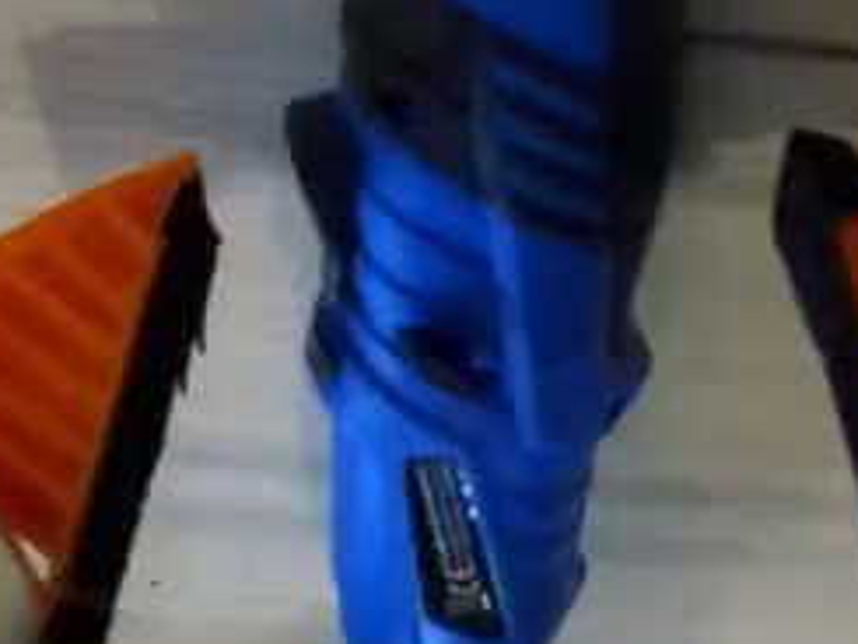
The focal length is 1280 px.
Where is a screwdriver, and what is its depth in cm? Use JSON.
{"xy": [488, 99], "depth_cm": 17.5}
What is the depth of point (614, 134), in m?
0.182
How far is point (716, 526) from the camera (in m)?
0.282
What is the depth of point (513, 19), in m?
0.169
